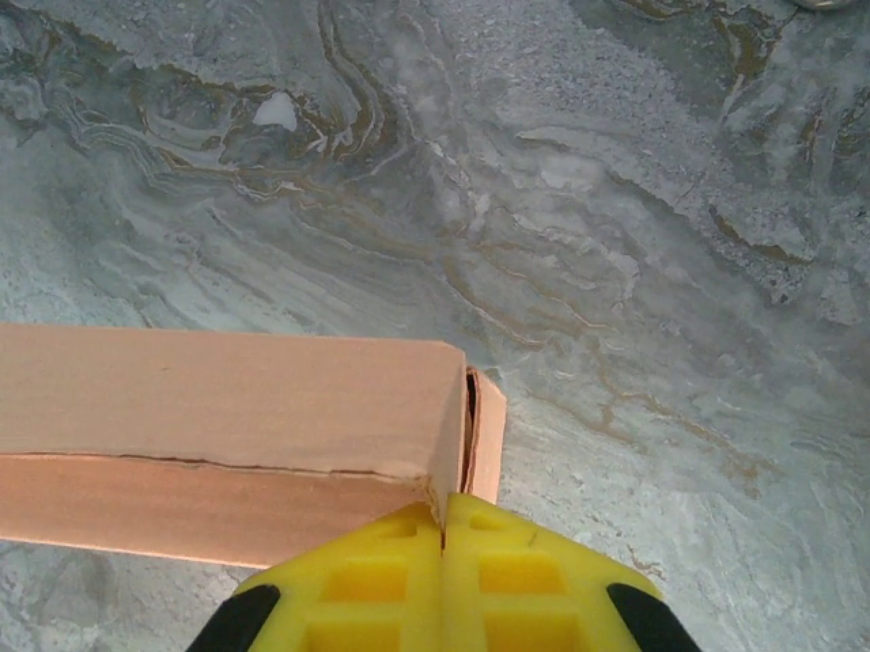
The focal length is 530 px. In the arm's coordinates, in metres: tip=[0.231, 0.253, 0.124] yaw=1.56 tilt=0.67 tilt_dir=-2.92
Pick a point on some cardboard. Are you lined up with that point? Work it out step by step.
Cardboard: pixel (239, 448)
Where the gripper would land, going straight down: (494, 482)
Gap right in the image ≈ -0.030 m
Gap up in the image ≈ 0.014 m
Image right, in the arm's axes = (cos(yaw), sin(yaw)) = (cos(1.56), sin(1.56)) = (0.011, 1.000)
Image up, in the arm's axes = (-sin(yaw), cos(yaw)) = (-1.000, 0.011)
Move = gap right × image right + gap up × image up = -0.030 × (0.011, 1.000) + 0.014 × (-1.000, 0.011) = (-0.014, -0.030) m
Goal = tip + move = (0.231, 0.253) + (-0.014, -0.030) = (0.217, 0.223) m
Length of the move = √((-0.014)² + (-0.030)²) = 0.033 m
Lined up (within 0.02 m)? 0.033 ≥ 0.02, so no
